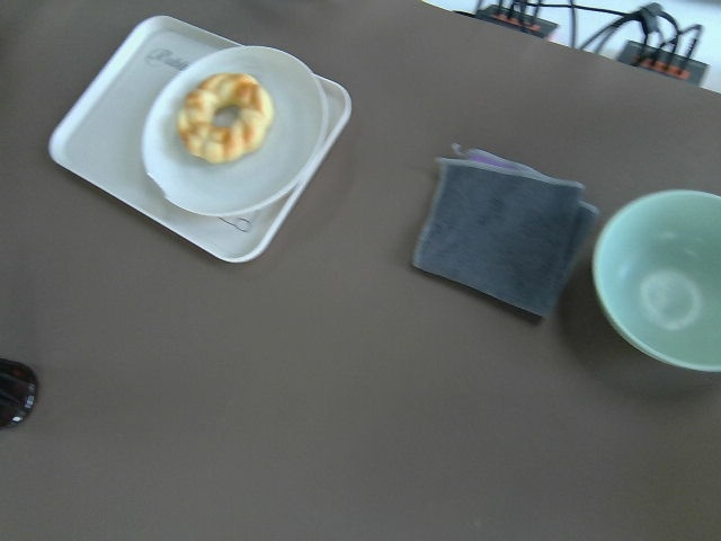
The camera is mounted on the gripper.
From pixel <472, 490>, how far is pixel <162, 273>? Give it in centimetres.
Looks like 34.7 cm.
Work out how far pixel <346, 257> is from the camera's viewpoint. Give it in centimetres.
48.7 cm, roughly.
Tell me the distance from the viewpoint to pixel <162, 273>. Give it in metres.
Around 0.516 m.
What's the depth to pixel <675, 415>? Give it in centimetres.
I'd say 39.6 cm.
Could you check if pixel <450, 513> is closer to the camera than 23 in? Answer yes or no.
Yes.
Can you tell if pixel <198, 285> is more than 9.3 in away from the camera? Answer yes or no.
Yes.
